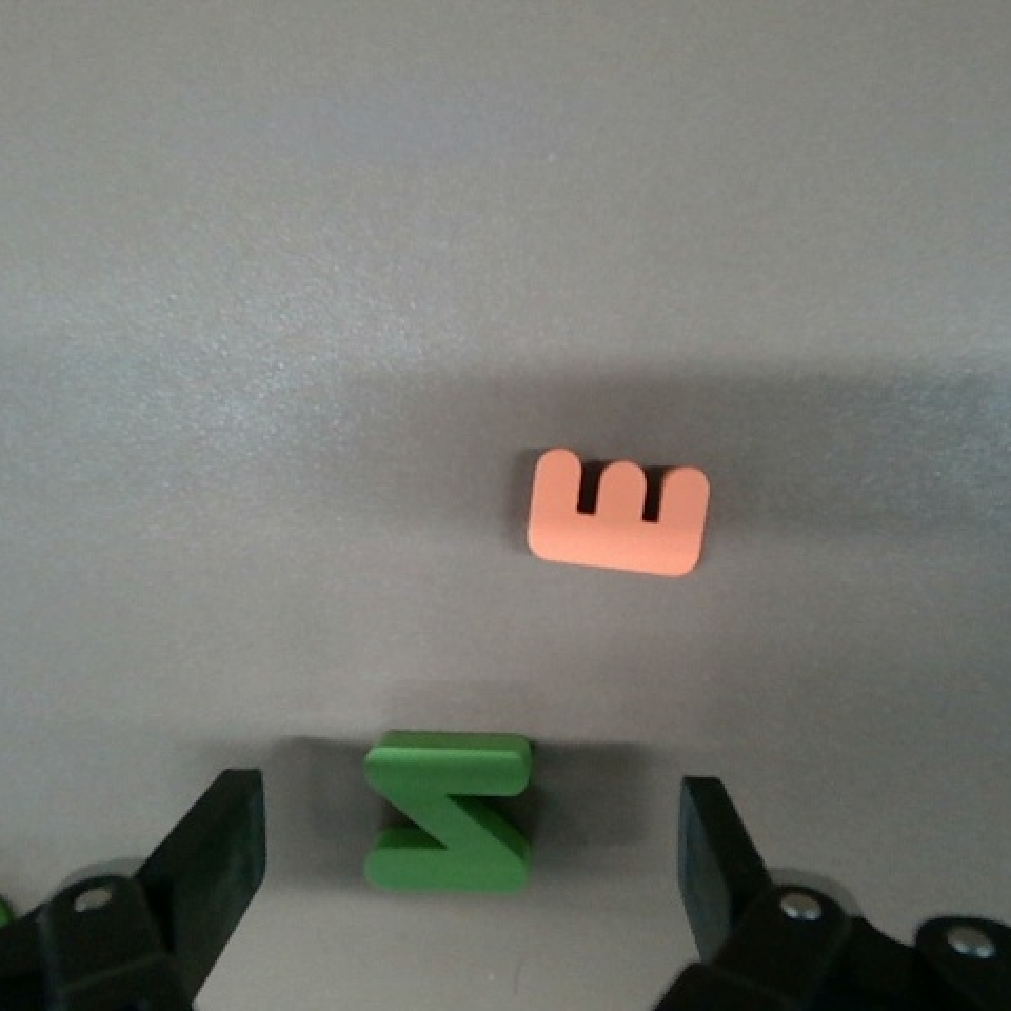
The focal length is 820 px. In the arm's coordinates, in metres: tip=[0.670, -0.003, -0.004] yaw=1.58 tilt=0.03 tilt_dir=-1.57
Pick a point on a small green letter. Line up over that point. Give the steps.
Small green letter: at (462, 847)
Where the gripper would land: (471, 823)
Gap right in the picture ≈ -0.001 m
Gap up in the picture ≈ -0.001 m
Picture right, in the arm's axes = (cos(yaw), sin(yaw)) = (cos(1.58), sin(1.58)) = (-0.009, 1.000)
Picture up, in the arm's axes = (-sin(yaw), cos(yaw)) = (-1.000, -0.009)
Move = gap right × picture right + gap up × picture up = -0.001 × (-0.009, 1.000) + (-0.001) × (-1.000, -0.009) = (0.001, -0.001) m
New position = tip + move = (0.670, -0.003) + (0.001, -0.001) = (0.671, -0.004) m
Length of the move = √(0.001² + (-0.001)²) = 0.001 m
Lined up before moving (within 0.02 m)? 0.001 < 0.02, so yes
